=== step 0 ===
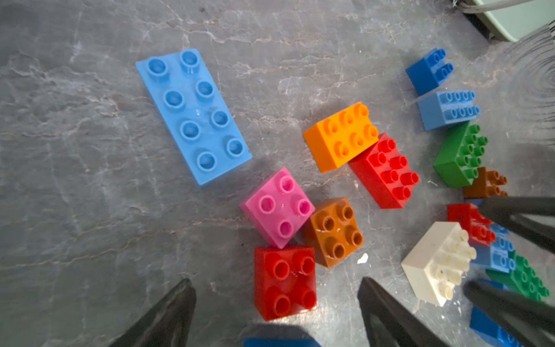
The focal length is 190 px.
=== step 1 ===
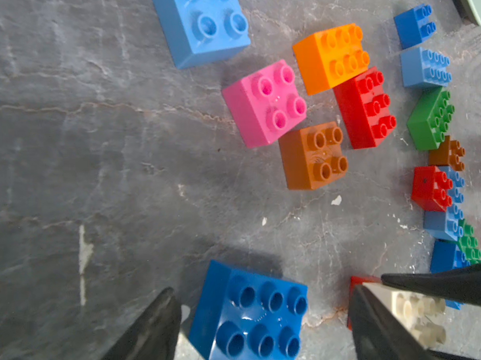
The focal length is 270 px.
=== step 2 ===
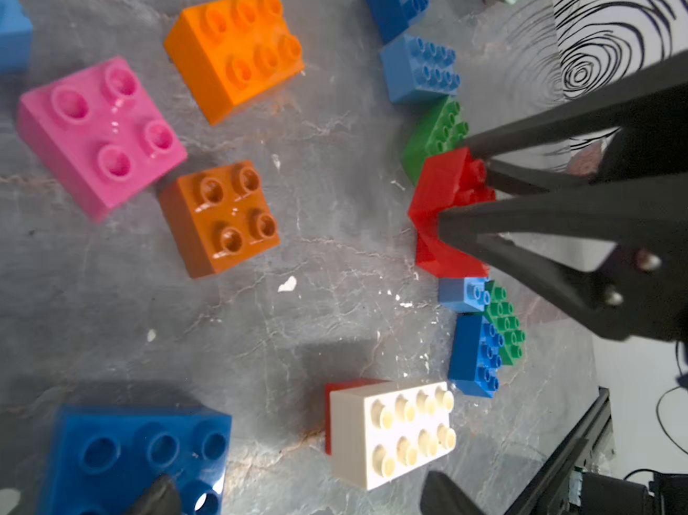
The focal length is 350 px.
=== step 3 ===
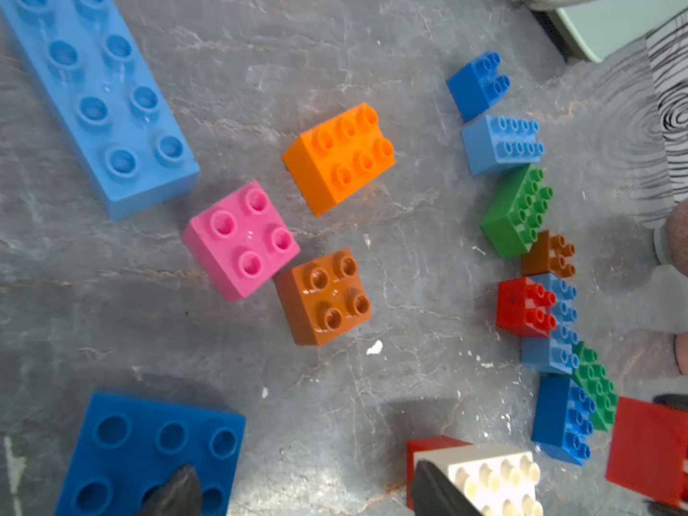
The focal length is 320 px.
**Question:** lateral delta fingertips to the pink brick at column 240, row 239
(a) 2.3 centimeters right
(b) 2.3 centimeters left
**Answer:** b

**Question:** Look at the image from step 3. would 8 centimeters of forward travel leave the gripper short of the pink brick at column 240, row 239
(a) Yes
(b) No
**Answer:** b

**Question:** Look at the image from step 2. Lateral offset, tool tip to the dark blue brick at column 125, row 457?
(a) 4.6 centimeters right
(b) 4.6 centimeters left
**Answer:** b

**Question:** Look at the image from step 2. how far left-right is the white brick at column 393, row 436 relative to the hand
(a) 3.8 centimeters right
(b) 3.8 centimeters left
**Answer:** a

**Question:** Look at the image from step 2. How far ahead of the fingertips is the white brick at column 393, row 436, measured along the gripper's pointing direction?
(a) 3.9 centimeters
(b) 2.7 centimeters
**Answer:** a

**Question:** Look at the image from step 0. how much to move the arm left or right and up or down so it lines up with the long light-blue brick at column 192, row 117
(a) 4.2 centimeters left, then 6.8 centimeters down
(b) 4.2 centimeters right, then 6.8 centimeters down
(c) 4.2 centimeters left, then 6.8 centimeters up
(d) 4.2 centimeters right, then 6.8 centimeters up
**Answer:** c

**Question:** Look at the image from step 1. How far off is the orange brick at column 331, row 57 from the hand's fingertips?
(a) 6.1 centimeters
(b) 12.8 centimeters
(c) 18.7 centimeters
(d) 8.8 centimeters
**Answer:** b

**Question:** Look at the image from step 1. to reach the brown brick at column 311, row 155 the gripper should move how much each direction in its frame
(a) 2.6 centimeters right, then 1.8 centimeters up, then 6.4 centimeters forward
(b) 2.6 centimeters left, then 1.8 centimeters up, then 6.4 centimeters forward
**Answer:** a

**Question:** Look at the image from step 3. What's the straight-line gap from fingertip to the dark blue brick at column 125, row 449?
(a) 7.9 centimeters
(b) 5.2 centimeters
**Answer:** b

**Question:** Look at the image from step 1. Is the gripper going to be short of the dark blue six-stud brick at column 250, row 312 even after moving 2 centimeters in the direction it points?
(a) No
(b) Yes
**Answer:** a

